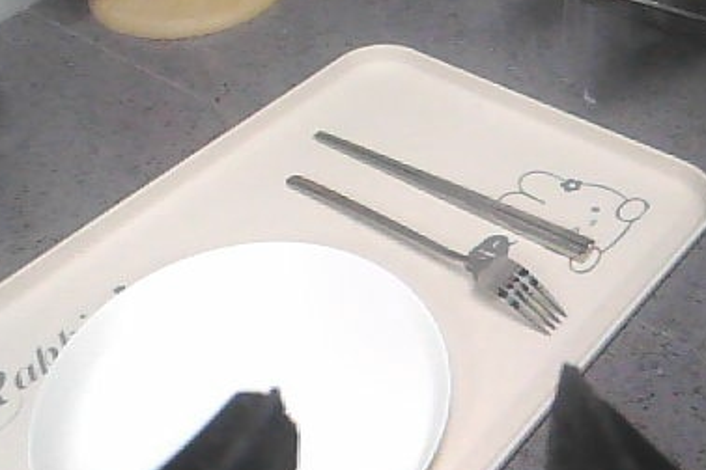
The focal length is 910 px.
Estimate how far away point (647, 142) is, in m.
0.543
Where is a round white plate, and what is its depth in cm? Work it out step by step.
Pixel: (309, 321)
Endpoints: (57, 362), (437, 440)
Size in the image = sqrt((437 - 57)^2 + (440 - 362)^2) = 388 px
Real size: about 17.8 cm
Distance = focal length * real size / size in the image = 910 * 17.8 / 388 = 41.7 cm
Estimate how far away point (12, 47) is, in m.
0.661
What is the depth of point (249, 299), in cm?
46.1
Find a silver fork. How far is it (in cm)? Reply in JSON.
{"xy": [499, 275], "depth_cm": 46.7}
